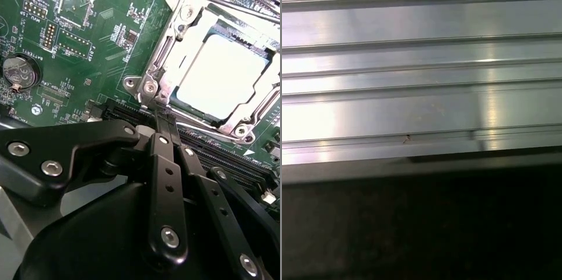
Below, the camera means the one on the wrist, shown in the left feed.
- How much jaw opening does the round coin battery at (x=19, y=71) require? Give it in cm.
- 2 cm
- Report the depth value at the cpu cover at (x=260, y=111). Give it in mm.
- 151 mm
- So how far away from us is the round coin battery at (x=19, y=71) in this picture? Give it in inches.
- 6 in
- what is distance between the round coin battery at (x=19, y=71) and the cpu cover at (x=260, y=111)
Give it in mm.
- 157 mm
